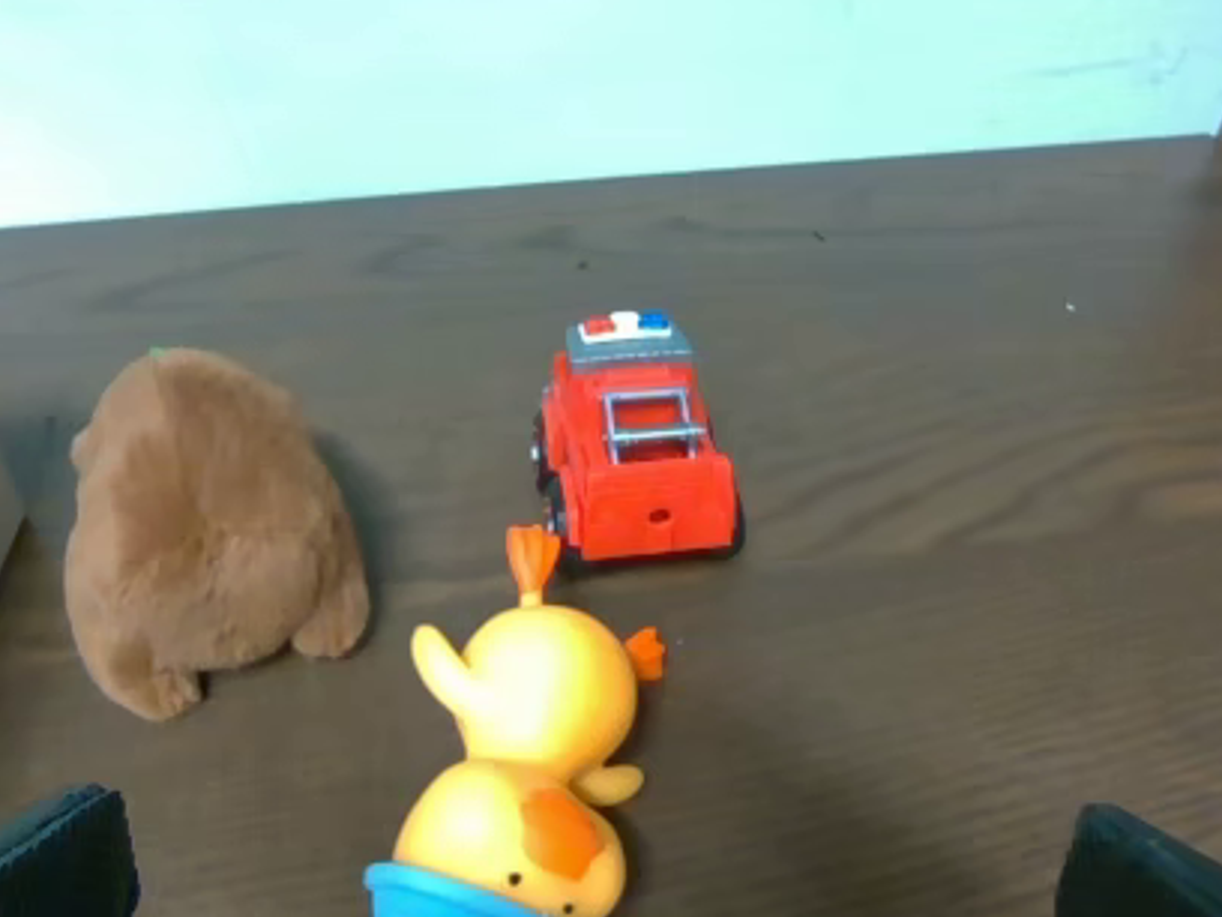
From the camera's viewpoint, on which side of the red toy truck near (639, 442) is the brown plush near (208, 570) located: left or right?
Answer: left
Does dragging the brown plush near (208, 570) rightward take it away from the middle of the image?
Answer: no
